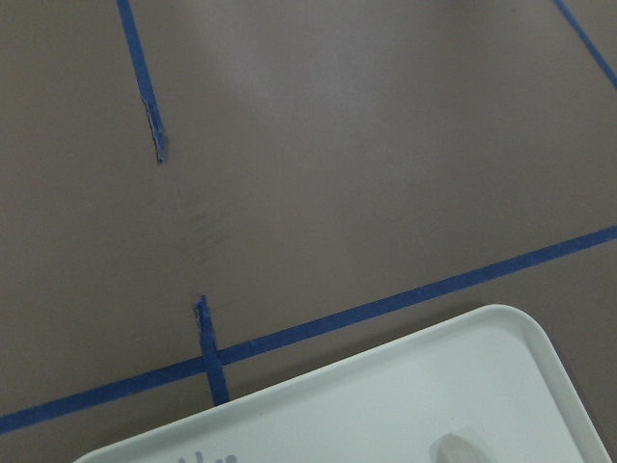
What's the camera-distance offset of the spot at pixel (265,38) beyond the spot at pixel (568,422)?
0.090 m.
Please compare the spot at pixel (551,194) and the spot at pixel (153,278) and say which is nearer to the camera.
The spot at pixel (153,278).
Could you estimate how far the spot at pixel (26,30) is from the camera?
0.349 m.
